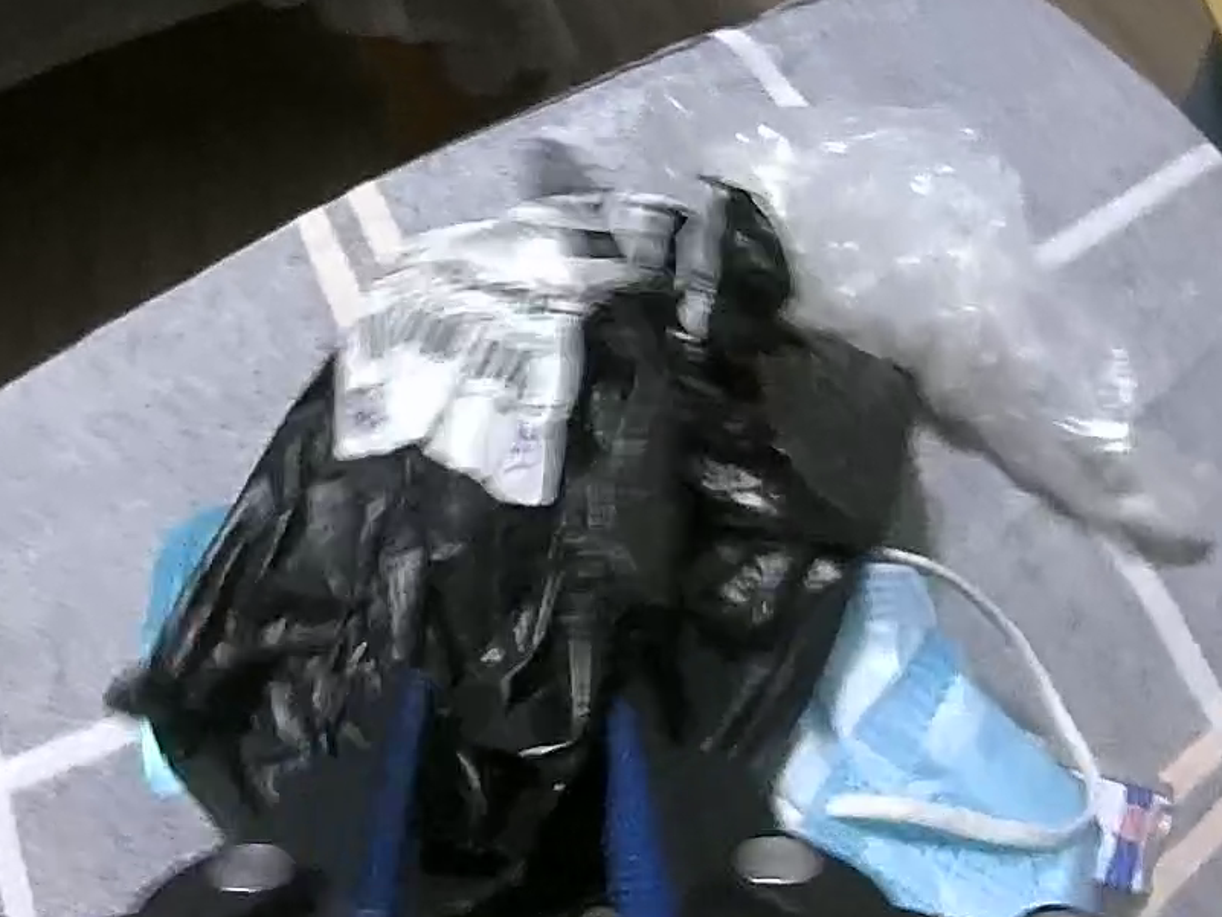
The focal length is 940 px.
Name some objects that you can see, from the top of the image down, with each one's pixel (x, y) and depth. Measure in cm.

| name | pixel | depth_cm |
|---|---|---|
| clear plastic bag | [908, 238] | 17.5 |
| blue face mask | [185, 546] | 19.5 |

